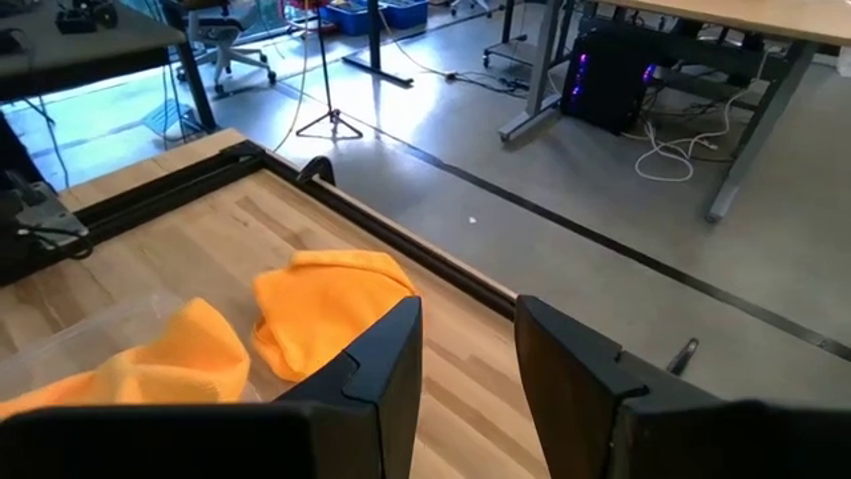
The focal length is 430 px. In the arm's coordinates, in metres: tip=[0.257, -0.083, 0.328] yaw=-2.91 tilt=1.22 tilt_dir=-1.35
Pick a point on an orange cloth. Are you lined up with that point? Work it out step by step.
Orange cloth: pixel (323, 298)
Where the gripper would land if it went straight down: below the image
Error right in the image ≈ -0.136 m
Error up in the image ≈ 0.269 m
Image right, in the arm's axes = (cos(yaw), sin(yaw)) = (cos(-2.91), sin(-2.91)) = (-0.973, -0.230)
Image up, in the arm's axes = (-sin(yaw), cos(yaw)) = (0.230, -0.973)
Move = error right · image right + error up · image up = -0.136 · (-0.973, -0.230) + 0.269 · (0.230, -0.973) = (0.194, -0.230) m
Target = tip + move = (0.257, -0.083) + (0.194, -0.230) = (0.451, -0.313) m
Distance to move = √(0.194² + (-0.230)²) = 0.301 m
Lined up (within 0.02 m)? 0.301 ≥ 0.02, so no
